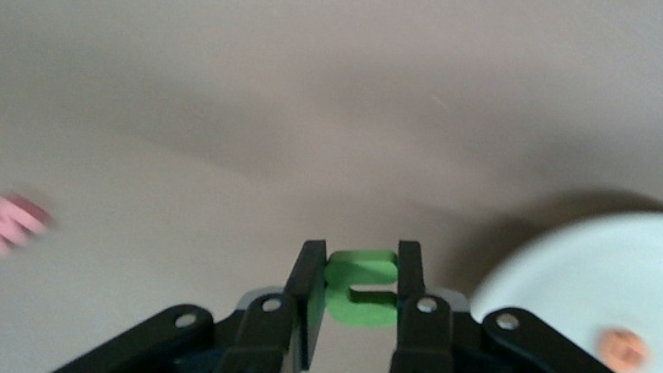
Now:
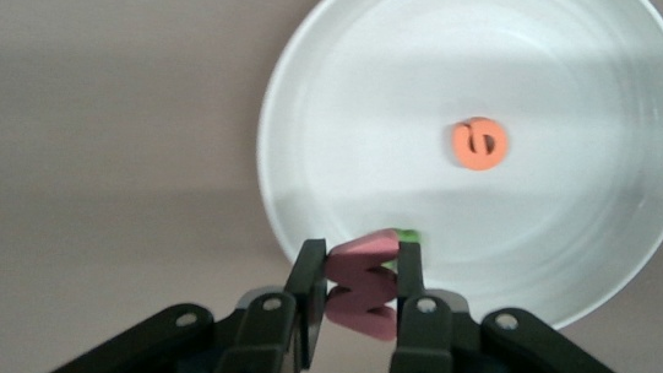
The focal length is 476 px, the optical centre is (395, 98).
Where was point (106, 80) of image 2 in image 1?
[362, 201]
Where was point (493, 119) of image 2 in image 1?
[640, 337]
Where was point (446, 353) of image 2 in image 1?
on the gripper
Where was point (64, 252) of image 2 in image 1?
hidden
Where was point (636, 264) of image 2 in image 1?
out of view
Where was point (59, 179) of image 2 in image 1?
[285, 257]
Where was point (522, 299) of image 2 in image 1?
out of view
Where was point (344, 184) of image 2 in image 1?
hidden
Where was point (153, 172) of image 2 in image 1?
hidden
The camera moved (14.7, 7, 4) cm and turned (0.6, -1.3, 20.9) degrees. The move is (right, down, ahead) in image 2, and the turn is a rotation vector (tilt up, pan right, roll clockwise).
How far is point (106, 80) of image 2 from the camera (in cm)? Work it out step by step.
Same point in image 1: (362, 201)
Lens distortion: small
Corrected for the turn = (362, 201) rotated by (-0.6, 1.3, -20.9) degrees = (412, 209)
Disparity in x = 412 - 106 = 306 px
Pixels from centre = 412 - 395 = 17 px
Depth = (focal length * move right - pixels from centre * move ahead) / disparity = (476 * 14.7 - 17 * 4) / 306 = (6997.2 - 68) / 306 = 6929.2 / 306 = 22.6 cm
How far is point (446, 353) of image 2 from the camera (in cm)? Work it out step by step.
Same point in image 1: it moves with the camera, so can't triangulate
Depth ≈ 9.4 cm
